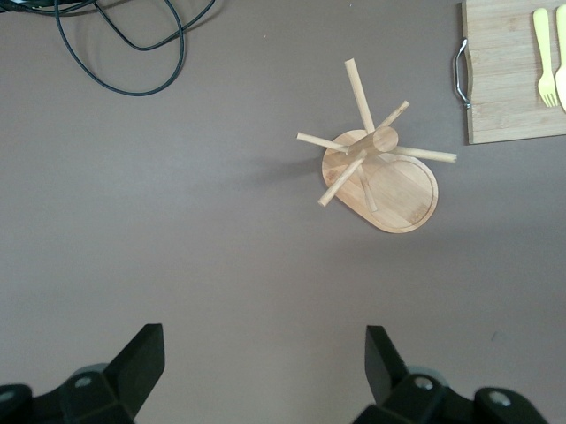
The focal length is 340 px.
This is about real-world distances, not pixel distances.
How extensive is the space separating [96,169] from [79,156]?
3.9 centimetres

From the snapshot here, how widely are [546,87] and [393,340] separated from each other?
51.0cm

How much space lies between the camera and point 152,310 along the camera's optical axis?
0.651 meters

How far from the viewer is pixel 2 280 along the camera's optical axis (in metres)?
0.652

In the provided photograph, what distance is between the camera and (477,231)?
616 millimetres

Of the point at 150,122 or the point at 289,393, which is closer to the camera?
the point at 150,122

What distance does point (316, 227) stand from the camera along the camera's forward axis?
62.5cm

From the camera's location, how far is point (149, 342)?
135 mm

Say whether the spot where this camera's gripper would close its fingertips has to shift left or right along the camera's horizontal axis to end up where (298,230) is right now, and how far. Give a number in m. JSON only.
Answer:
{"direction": "right", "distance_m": 0.033}

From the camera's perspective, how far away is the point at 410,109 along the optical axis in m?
0.597

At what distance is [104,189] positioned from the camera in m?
0.629

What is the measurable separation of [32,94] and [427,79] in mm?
705

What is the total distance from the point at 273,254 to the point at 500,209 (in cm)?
41.6

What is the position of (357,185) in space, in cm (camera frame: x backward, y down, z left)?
(-60.5, -5.3, -12.7)

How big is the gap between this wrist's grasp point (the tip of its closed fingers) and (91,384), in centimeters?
7.9

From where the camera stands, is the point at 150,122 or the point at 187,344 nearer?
the point at 150,122

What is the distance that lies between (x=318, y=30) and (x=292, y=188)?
0.277 m

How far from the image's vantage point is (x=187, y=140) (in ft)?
2.019

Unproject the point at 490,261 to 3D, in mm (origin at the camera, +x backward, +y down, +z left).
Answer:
(-622, 83, -374)

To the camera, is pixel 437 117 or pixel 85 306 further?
pixel 85 306

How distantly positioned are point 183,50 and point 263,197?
0.292 m

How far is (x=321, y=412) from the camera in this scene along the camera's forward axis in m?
0.666

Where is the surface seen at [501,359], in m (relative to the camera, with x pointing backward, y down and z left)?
(-0.641, 0.271, -0.408)

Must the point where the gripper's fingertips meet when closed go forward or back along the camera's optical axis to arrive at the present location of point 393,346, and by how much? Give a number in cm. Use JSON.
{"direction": "back", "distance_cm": 3.4}

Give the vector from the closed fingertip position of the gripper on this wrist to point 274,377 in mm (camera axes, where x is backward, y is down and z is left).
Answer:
(-496, 251, 11)
